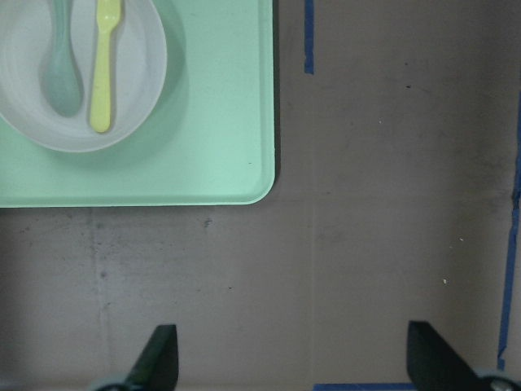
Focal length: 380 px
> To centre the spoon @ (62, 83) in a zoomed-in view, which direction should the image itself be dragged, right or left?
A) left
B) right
B) right
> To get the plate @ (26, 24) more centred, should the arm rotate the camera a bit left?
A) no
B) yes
B) yes
